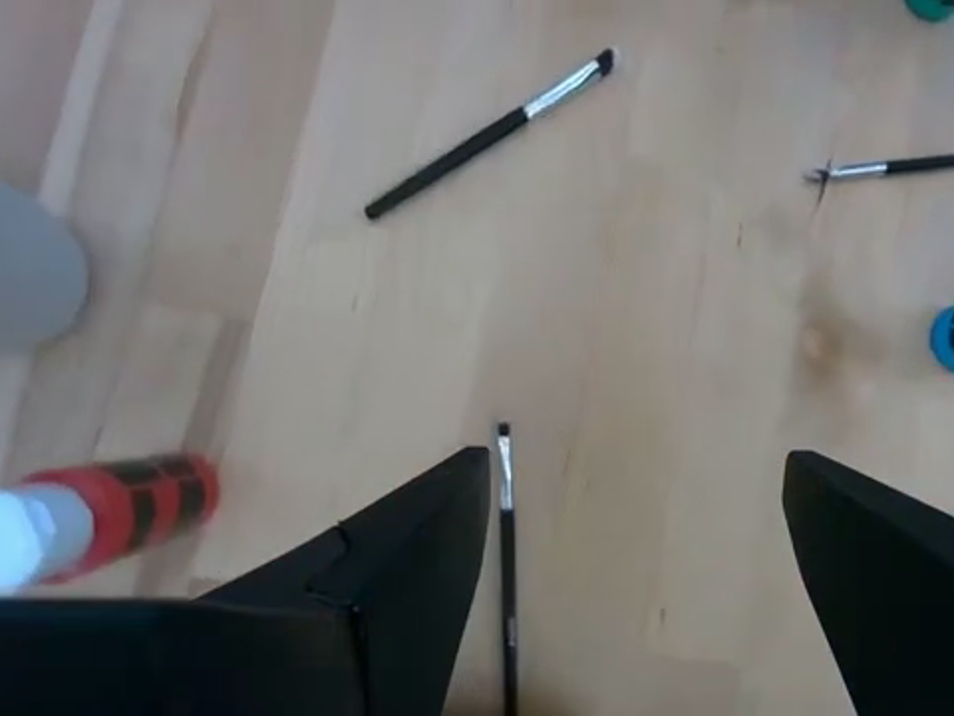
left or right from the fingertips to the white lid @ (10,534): left
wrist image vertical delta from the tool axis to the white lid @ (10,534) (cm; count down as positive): 4.1
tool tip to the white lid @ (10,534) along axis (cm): 4.1
